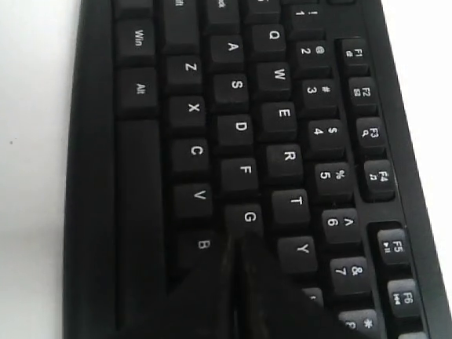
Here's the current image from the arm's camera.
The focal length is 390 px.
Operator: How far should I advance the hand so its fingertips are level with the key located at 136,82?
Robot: Measured along the approach axis, the fingertips are short of the key located at 136,82 by 6.6 cm.
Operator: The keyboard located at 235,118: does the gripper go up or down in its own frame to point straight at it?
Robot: In the tool frame, pointing straight at the keyboard located at 235,118 requires the gripper to move up.
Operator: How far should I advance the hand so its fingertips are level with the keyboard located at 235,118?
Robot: Measured along the approach axis, the fingertips are short of the keyboard located at 235,118 by 5.8 cm.
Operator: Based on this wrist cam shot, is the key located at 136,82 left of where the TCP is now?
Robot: yes
